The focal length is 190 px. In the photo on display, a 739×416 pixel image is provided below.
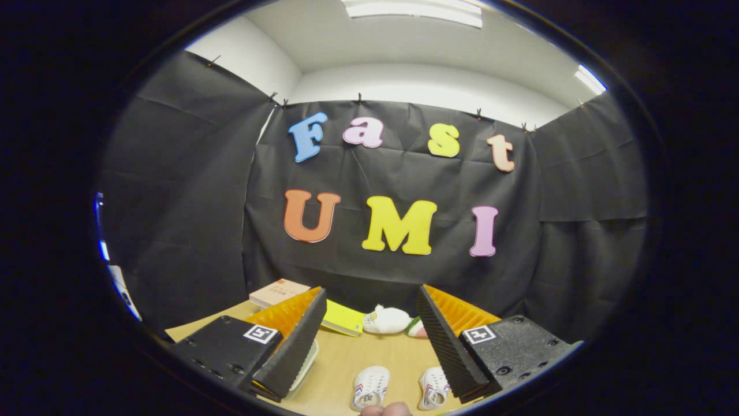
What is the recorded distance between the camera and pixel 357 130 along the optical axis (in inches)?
34.64

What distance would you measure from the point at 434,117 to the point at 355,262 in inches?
37.39

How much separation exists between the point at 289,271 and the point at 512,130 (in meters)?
1.582

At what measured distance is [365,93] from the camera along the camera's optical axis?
959mm

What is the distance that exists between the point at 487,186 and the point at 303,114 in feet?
3.778

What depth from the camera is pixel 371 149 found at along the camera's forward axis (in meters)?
0.860

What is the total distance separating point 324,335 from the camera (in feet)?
1.677

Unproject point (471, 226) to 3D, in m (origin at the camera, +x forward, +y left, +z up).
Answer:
(0.777, -0.446, -0.073)

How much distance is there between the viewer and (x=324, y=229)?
865 millimetres

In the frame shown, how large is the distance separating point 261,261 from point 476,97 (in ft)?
5.929

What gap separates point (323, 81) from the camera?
1.024 metres

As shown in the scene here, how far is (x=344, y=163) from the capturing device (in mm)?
880

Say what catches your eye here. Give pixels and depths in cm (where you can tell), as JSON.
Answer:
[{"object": "white plush toy", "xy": [388, 319], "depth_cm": 57.2}, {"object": "table", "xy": [381, 358]}, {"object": "book", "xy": [276, 292], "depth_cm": 57.3}, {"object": "storage box", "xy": [307, 359]}]

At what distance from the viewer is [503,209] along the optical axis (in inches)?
29.55

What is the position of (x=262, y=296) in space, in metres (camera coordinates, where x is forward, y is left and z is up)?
(0.506, 0.402, -0.345)
